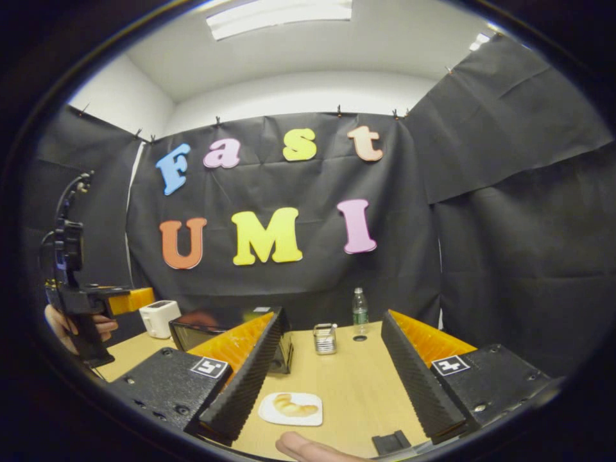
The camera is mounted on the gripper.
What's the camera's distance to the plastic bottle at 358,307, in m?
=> 0.735 m.
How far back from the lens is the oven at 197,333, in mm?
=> Estimated at 464 mm.
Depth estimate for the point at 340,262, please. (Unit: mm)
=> I'd estimate 986 mm.
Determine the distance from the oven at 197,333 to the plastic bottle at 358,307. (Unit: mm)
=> About 584 mm.
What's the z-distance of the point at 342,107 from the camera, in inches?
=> Estimated at 56.5 in.
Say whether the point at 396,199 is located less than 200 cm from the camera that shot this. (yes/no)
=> yes
